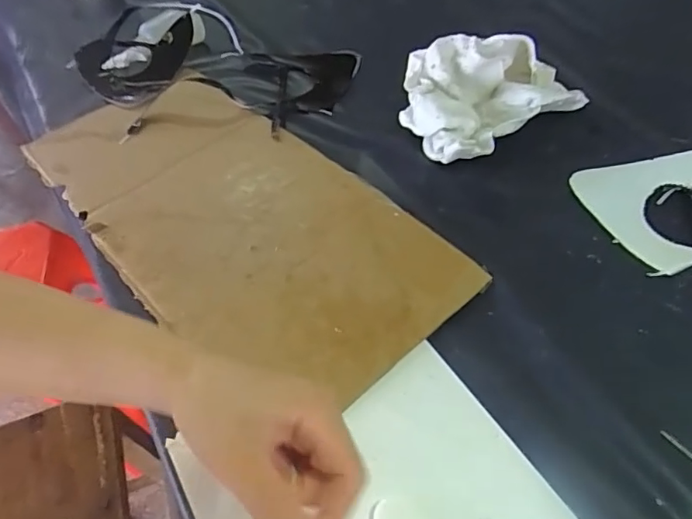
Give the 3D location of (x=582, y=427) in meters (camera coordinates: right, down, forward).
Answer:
(0.209, 0.148, 0.452)

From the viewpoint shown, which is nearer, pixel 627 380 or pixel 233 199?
pixel 627 380

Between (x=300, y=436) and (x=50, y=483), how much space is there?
604mm

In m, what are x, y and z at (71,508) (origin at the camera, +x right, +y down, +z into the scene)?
(-0.352, 0.320, 0.662)

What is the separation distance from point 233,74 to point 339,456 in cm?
76.2

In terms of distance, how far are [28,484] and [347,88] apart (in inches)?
28.40

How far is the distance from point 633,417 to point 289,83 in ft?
2.214

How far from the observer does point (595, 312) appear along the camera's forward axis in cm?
53.2

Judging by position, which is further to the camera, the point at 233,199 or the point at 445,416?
the point at 233,199

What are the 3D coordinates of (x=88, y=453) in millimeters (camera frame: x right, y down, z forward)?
(-351, 266, 709)

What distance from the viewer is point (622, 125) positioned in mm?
701

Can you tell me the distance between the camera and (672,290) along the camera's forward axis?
1.776ft

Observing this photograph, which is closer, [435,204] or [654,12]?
[435,204]

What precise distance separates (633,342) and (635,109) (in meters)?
0.371

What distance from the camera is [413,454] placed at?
1.470ft

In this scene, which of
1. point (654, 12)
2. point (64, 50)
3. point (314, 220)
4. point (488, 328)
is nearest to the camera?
point (488, 328)

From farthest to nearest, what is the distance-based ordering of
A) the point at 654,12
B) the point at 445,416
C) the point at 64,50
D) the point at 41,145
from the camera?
the point at 64,50, the point at 654,12, the point at 41,145, the point at 445,416

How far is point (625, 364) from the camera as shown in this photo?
489mm

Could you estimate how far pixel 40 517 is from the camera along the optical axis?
0.657 m

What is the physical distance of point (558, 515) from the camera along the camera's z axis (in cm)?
40.8

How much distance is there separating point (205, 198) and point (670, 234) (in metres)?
0.553

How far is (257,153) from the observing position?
72.6cm

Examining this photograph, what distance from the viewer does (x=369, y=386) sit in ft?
1.634
